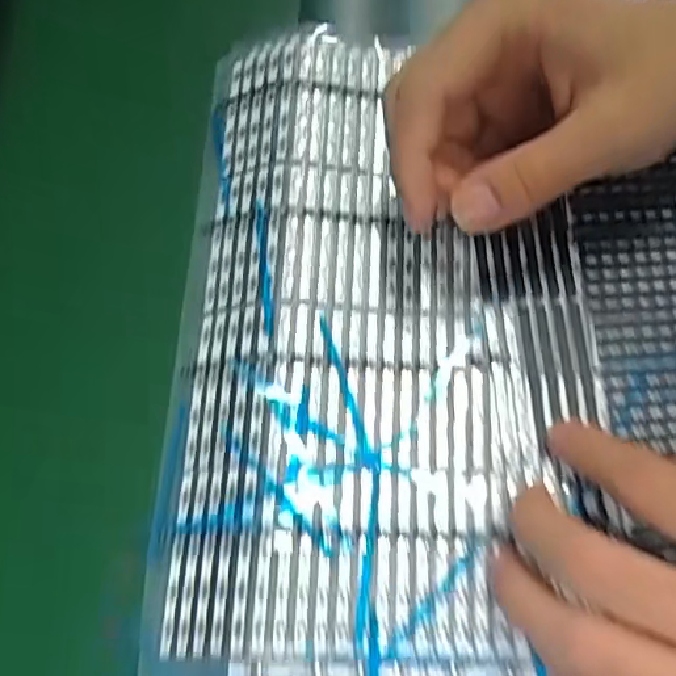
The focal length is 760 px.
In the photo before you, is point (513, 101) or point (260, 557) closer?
point (260, 557)

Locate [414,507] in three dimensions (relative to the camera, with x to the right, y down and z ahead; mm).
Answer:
(26, 59, 255)

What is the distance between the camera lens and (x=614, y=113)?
0.845 ft

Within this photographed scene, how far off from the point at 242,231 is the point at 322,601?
0.147 metres

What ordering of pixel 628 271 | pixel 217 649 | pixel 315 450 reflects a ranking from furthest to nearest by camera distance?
pixel 628 271 → pixel 315 450 → pixel 217 649

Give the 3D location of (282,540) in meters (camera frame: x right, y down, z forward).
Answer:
(-0.019, 0.068, 0.250)

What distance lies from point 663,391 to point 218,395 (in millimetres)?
163

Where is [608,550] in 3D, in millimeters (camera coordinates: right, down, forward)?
(77, 61, 204)

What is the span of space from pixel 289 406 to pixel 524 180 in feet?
0.367

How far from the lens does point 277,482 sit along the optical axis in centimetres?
25.7

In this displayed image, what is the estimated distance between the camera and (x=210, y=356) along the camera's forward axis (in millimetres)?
291

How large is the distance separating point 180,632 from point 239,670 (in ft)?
0.083

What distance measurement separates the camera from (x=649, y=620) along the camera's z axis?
0.189m

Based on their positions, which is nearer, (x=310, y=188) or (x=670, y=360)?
(x=670, y=360)

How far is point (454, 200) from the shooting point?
10.59 inches

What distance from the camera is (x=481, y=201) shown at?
26.6 centimetres

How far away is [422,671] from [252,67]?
259 millimetres

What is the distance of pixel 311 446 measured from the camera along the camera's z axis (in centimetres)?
26.2

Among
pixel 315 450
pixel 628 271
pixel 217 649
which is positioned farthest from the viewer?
pixel 628 271

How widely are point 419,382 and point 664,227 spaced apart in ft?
0.392

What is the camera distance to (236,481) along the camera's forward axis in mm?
260

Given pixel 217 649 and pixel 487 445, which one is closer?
pixel 217 649

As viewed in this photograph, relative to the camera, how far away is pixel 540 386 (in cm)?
27.3
